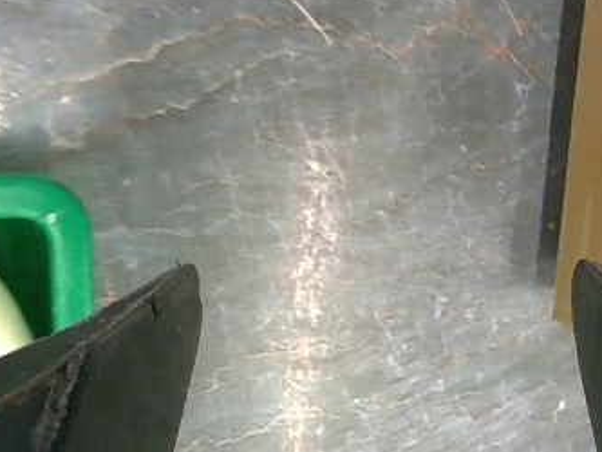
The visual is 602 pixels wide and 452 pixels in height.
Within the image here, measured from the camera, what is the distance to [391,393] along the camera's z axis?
12.89 inches

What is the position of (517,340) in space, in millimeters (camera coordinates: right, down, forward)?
(106, 56, 339)

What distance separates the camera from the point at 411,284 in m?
0.32

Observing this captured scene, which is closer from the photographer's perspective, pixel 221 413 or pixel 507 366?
pixel 221 413

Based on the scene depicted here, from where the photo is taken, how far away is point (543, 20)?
305 millimetres

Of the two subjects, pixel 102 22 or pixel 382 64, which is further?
pixel 382 64

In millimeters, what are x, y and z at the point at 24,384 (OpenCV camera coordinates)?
(-33, 19, 91)

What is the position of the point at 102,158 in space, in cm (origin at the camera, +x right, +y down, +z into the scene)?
(-7.3, -2.6, 27.4)

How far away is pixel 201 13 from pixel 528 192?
0.545 ft

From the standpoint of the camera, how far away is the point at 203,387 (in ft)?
1.00

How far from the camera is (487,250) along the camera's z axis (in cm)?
32.4

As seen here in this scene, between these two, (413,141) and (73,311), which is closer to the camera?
(73,311)

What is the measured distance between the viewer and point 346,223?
30.4 cm

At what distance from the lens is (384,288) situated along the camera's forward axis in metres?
0.32

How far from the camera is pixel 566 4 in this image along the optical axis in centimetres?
30.7

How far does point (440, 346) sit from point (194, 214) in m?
0.13

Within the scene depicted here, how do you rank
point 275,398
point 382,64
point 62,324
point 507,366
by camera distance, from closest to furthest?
point 62,324, point 382,64, point 275,398, point 507,366

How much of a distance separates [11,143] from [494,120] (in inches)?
7.68

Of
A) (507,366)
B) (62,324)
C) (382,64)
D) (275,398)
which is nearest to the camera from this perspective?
(62,324)

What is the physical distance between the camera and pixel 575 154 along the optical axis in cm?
29.2

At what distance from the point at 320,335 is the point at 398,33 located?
0.437ft

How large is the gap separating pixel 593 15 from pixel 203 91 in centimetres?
16.3

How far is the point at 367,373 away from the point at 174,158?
0.13 meters
